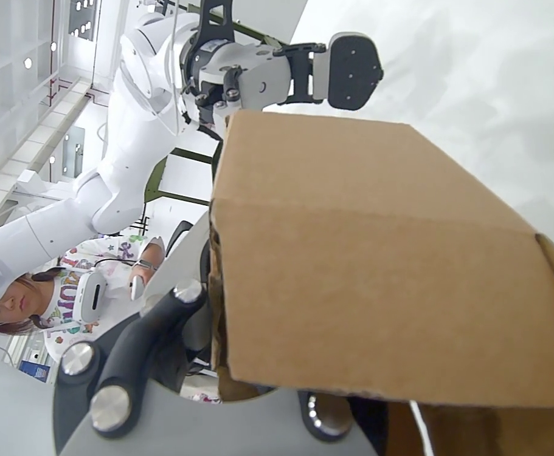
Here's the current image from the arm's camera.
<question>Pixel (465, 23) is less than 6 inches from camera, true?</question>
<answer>No</answer>
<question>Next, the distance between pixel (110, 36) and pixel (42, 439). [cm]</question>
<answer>Just about 623.4 centimetres.</answer>
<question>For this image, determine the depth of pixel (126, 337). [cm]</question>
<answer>Close to 6.8 centimetres.</answer>
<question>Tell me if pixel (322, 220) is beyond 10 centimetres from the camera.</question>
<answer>No</answer>
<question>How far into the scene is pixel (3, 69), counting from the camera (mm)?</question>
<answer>Roughly 3817 millimetres from the viewpoint.</answer>
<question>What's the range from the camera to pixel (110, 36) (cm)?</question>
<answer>Maybe 450.5 centimetres.</answer>
